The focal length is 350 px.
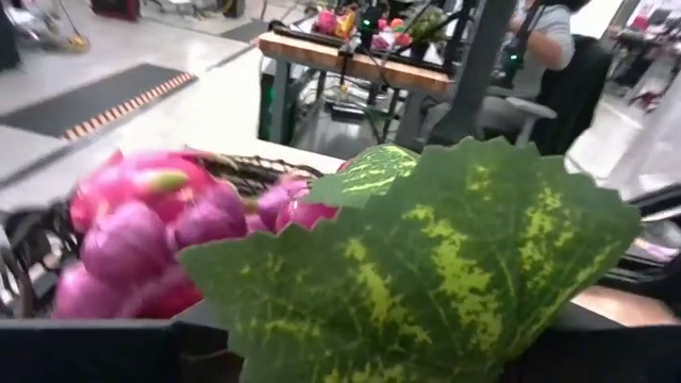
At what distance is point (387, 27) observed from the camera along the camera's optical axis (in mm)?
1667

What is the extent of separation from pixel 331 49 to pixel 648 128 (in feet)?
8.763

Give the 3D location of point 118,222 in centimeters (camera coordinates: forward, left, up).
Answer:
(20.5, 13.5, -1.7)

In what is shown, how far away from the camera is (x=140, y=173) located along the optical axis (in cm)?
25.6

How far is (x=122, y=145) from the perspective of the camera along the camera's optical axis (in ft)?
6.804

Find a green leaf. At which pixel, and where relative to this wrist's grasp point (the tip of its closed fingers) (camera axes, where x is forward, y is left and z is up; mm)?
(447, 266), offset (-54, -7, 7)

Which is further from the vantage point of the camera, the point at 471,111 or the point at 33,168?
the point at 33,168

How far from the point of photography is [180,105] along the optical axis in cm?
263.4

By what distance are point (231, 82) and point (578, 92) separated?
8.868 ft

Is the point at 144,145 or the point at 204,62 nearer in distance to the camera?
the point at 144,145

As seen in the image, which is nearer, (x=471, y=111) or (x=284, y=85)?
(x=471, y=111)

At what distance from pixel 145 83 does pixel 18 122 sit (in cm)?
97.3

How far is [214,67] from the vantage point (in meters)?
3.435

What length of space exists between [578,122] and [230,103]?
7.895 feet

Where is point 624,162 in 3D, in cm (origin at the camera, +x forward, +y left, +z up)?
(277.4, -229.4, 26.2)

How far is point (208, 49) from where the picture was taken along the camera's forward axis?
12.614 feet

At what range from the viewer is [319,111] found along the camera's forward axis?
8.086 ft

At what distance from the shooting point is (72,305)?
206 mm
